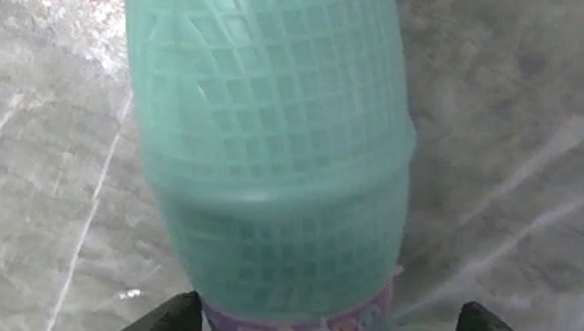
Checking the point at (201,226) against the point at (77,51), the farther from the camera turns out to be the point at (77,51).
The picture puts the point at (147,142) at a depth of 108 mm.
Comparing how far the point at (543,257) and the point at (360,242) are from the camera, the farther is the point at (543,257).
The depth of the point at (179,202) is 106 mm.
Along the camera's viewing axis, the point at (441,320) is 155 mm out.
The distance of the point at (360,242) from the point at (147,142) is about 36 mm.
